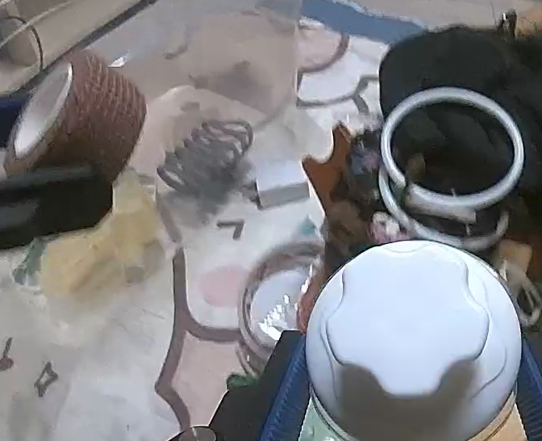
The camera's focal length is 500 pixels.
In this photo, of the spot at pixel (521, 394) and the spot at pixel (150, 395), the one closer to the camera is the spot at pixel (521, 394).
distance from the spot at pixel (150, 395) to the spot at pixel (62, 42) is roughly 37.9 cm
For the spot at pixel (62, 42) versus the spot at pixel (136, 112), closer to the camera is the spot at pixel (136, 112).
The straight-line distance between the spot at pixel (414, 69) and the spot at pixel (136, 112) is 26.2 cm.
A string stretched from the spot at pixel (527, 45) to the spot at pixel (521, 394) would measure 36.8 cm.
